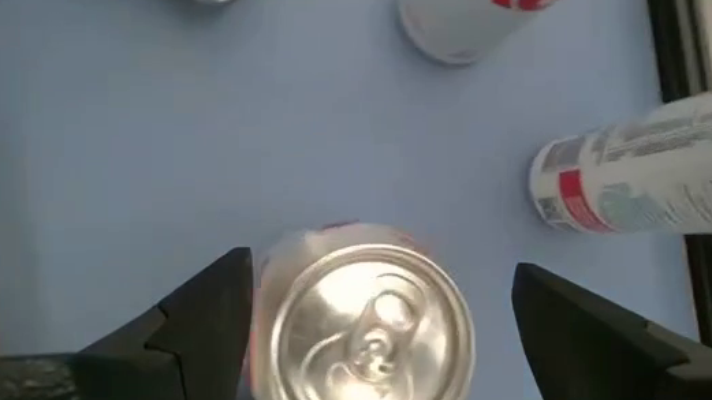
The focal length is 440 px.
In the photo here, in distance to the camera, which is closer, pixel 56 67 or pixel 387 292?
pixel 387 292

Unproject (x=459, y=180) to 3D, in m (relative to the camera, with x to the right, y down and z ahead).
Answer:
(0.058, -0.011, 0.251)

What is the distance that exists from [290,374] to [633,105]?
27.8 centimetres

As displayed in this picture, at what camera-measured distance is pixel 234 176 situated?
0.23 metres

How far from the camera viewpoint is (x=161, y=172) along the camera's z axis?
0.22 meters

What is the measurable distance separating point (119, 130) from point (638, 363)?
224 mm

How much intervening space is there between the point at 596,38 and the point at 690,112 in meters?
0.13

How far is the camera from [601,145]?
208 mm

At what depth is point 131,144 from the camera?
216 mm

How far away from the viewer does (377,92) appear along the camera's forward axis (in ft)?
0.81

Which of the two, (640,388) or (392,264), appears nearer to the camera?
(640,388)

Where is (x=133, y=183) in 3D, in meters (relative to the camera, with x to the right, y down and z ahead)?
(-0.108, -0.008, 0.214)

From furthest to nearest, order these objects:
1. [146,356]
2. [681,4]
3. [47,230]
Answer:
[681,4]
[47,230]
[146,356]

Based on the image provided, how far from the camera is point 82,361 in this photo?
0.129 ft

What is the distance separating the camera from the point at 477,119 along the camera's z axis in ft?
0.84

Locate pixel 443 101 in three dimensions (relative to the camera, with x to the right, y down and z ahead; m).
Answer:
(0.049, -0.055, 0.253)

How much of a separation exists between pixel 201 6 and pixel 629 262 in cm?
28.4

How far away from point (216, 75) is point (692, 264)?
30.6 cm

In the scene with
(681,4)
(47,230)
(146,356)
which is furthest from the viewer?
(681,4)

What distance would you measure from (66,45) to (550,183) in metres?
0.25

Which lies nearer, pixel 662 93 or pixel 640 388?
pixel 640 388

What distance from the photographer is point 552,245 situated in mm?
260

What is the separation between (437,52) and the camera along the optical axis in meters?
0.24
